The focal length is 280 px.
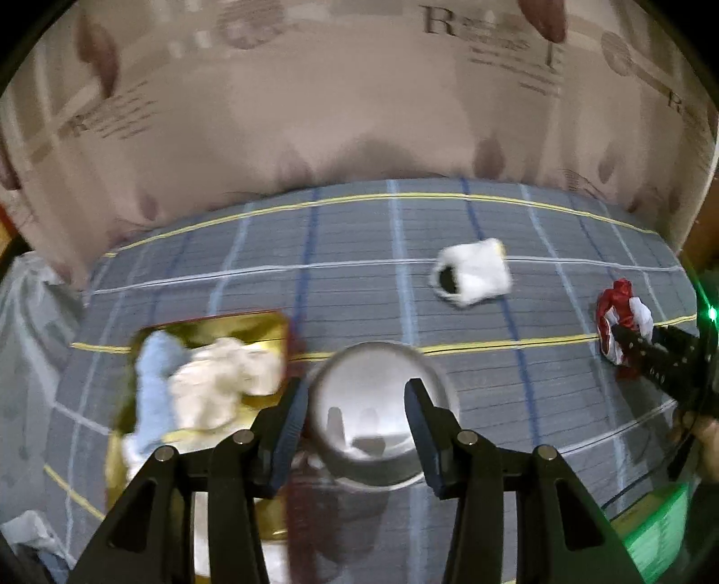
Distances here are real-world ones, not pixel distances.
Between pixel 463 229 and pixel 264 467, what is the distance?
0.302 meters

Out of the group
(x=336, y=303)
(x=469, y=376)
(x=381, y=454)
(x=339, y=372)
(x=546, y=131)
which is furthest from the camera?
(x=546, y=131)

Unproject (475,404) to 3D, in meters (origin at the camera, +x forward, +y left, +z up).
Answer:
(0.180, -0.089, -0.070)

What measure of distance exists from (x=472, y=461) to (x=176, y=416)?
17.6 cm

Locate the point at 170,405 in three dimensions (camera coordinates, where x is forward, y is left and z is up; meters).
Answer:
(0.151, 0.126, -0.065)

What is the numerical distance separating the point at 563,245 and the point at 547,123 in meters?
0.199

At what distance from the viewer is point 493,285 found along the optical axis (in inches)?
8.81

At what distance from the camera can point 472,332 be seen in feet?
0.705

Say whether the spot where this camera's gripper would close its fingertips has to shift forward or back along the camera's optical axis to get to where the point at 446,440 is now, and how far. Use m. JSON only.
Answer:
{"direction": "back", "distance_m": 0.054}

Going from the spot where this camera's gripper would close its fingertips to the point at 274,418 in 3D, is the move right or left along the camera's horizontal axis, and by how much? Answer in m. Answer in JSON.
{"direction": "left", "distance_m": 0.028}

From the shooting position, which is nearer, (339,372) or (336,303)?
(339,372)

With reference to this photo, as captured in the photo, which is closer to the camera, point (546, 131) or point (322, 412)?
point (322, 412)

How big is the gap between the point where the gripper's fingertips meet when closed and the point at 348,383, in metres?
0.034

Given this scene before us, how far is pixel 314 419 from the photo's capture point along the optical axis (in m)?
0.156

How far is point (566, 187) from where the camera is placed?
31.9cm

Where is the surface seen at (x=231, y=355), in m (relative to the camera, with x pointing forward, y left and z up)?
(0.185, 0.090, -0.033)

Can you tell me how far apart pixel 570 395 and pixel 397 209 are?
10.83 inches

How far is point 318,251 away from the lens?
29.5cm

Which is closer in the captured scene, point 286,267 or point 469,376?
point 469,376

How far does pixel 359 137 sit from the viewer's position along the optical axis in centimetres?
31.2

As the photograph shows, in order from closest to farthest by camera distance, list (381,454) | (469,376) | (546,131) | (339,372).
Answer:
(381,454)
(339,372)
(469,376)
(546,131)

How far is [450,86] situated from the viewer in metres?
0.250

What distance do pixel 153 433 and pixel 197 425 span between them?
0.036 metres

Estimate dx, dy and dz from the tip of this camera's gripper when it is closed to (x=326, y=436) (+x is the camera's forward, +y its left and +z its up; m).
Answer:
(0.020, 0.016, -0.040)

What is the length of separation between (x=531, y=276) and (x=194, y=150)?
18.12 inches

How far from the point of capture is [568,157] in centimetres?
30.1

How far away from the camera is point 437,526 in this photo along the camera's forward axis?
133 millimetres
